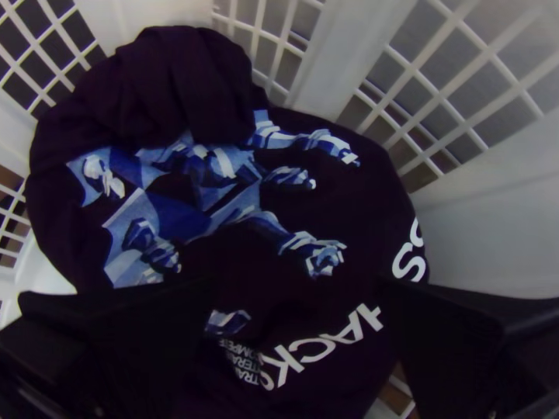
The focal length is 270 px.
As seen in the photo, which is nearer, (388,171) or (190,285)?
(190,285)

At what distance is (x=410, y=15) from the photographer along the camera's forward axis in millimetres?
92

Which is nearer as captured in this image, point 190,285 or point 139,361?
point 139,361

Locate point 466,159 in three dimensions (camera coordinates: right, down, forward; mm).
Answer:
(109, -30, 127)

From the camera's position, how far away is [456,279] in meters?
0.157

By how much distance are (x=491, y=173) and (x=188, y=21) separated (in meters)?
0.232

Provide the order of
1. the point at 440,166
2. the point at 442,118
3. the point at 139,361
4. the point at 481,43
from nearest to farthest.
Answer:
1. the point at 139,361
2. the point at 481,43
3. the point at 442,118
4. the point at 440,166

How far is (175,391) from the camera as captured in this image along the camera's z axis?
0.066 m

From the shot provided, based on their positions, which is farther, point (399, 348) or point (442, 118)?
point (442, 118)

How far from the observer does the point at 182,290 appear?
77 millimetres

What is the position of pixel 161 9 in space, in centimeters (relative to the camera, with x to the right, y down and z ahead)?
(-9.3, -15.3, 14.9)

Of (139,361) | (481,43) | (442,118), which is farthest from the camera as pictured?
(442,118)

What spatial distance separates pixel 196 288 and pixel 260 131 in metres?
0.100

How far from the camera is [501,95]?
0.285 ft

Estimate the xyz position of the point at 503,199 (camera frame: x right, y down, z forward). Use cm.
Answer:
(13.0, -0.6, 11.6)

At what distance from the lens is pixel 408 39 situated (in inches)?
4.06

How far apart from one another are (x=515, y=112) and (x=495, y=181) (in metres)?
0.044

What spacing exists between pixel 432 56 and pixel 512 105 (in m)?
0.048

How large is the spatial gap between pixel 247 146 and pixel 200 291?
9.1 centimetres

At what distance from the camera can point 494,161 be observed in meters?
0.111

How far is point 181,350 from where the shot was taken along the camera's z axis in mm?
74

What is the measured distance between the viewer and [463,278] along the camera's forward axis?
15.2 cm

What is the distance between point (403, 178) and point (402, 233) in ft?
0.177
